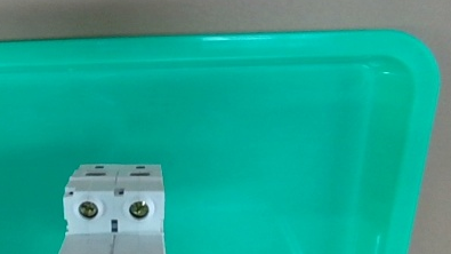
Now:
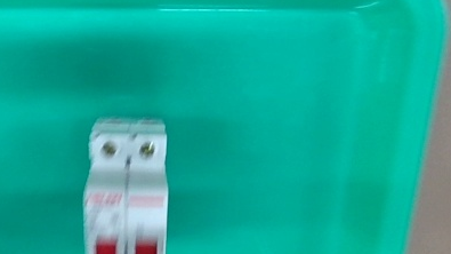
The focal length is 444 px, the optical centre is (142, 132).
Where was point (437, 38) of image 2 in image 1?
[432, 91]
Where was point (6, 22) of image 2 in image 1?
[75, 85]
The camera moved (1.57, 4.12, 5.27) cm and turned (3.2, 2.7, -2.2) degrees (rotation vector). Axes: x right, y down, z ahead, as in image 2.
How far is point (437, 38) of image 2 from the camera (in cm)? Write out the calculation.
Same point in image 1: (432, 91)
Lens distortion: too large to triangulate
Estimated depth ≈ 20.5 cm
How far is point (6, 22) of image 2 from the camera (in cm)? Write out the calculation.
Same point in image 1: (75, 85)
Lens distortion: small
With the camera's turn undone = (75, 85) rotated by (-3.2, -2.7, 2.2) degrees = (55, 107)
Shift in y = 107 - 22 = 85 px
Pixels from centre = 107 - 132 = -25 px
Depth = (focal length × move down - pixels from centre × move ahead) / shift = (444 × 4.12 - (-25) × 5.27) / 85 = (1829.28 - (-131.75)) / 85 = 1961.03 / 85 = 23.1 cm
